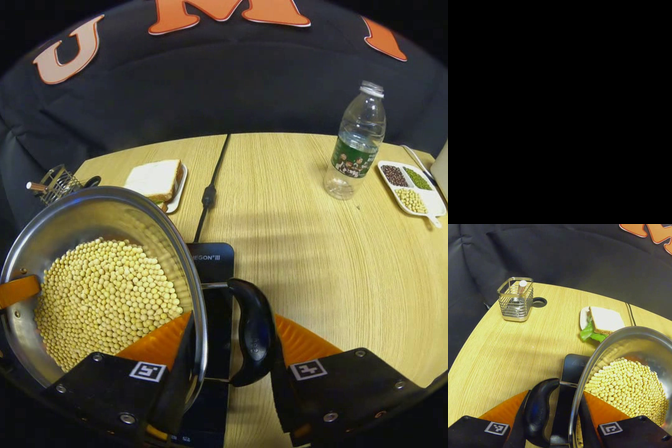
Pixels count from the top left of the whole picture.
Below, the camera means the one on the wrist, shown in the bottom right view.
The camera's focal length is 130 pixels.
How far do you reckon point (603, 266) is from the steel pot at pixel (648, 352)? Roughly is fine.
The direct distance between point (603, 266) and the steel pot at pixel (648, 352) works out to 419 mm.

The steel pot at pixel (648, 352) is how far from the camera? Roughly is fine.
Seen from the camera, the steel pot at pixel (648, 352) lies at a depth of 201 mm.

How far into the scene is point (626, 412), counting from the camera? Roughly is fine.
Relative to the camera, point (626, 412) sits at a depth of 142 mm.

